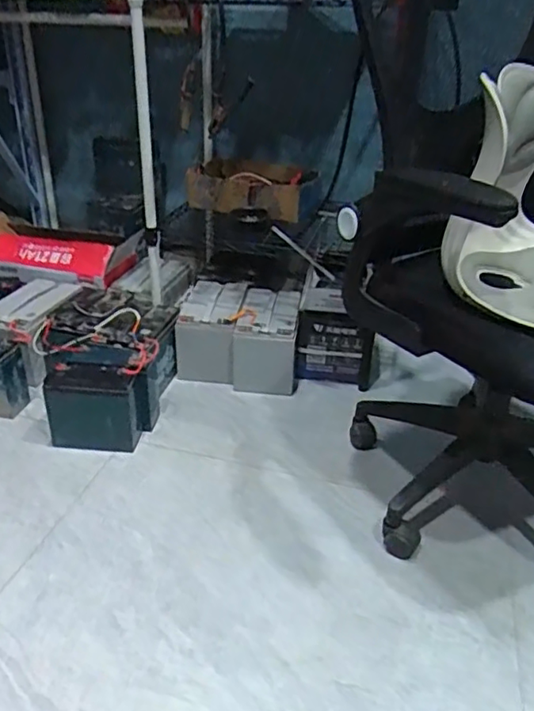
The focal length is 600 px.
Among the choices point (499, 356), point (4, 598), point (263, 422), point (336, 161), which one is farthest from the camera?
point (336, 161)

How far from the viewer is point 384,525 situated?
3.573 feet

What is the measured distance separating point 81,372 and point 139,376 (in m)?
0.13

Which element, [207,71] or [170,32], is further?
[207,71]

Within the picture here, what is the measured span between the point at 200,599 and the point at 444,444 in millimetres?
549

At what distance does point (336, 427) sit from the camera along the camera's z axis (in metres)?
1.36

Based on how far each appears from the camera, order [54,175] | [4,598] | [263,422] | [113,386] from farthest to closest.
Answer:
[54,175] > [263,422] > [113,386] > [4,598]

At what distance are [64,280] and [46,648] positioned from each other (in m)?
0.98

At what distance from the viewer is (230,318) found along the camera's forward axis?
4.802ft

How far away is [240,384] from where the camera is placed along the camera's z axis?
1508mm

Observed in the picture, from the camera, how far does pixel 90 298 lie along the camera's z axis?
1.57m

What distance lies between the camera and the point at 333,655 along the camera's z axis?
2.936ft

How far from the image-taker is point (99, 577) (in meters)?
1.05

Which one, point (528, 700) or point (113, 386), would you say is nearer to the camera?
point (528, 700)

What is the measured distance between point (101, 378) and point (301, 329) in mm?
505

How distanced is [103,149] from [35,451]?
0.95 metres

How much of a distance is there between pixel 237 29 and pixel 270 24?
11.8cm

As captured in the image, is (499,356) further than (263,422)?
No

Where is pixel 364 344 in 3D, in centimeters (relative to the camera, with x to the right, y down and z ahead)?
(24.2, -2.9, 148.3)

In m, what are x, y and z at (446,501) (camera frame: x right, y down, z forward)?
(0.345, 0.281, 1.159)

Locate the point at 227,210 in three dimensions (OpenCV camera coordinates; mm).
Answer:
(-104, -387, 1585)

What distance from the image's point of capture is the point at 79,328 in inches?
56.88

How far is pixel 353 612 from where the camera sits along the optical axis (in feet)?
3.15
